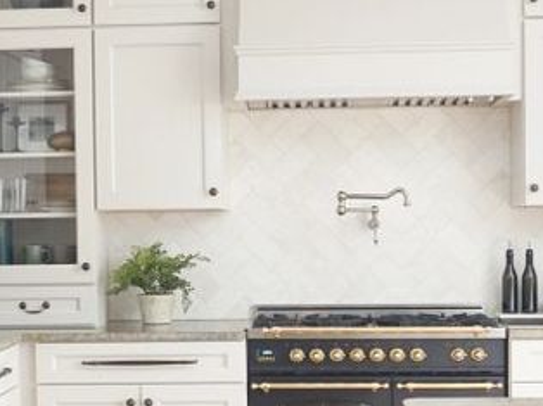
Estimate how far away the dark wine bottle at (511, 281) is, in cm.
498.4
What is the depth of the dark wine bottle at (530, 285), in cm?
495.3
